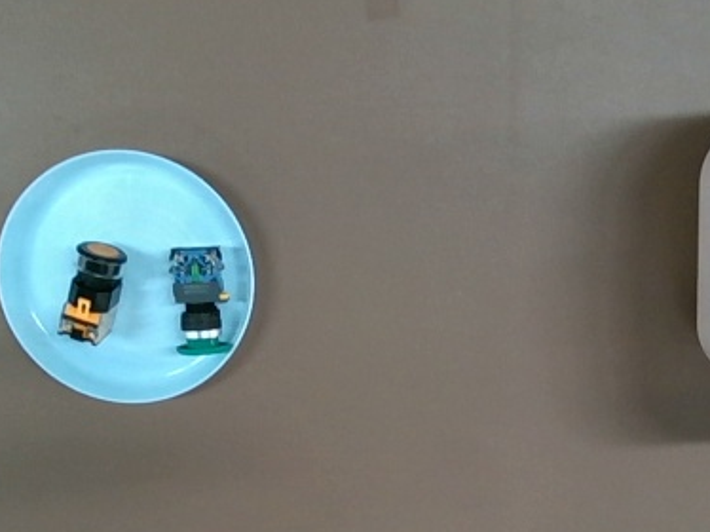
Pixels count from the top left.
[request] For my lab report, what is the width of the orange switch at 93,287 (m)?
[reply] 0.033 m
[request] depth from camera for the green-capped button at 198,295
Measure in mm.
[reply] That's 525 mm.
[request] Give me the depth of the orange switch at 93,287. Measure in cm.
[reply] Looks like 51.4 cm.
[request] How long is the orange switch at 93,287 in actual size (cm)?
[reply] Looks like 7.1 cm.
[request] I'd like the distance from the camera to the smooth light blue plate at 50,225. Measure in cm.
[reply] It's about 53.8 cm away.
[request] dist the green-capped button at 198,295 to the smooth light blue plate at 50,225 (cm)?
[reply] I get 12.5 cm.
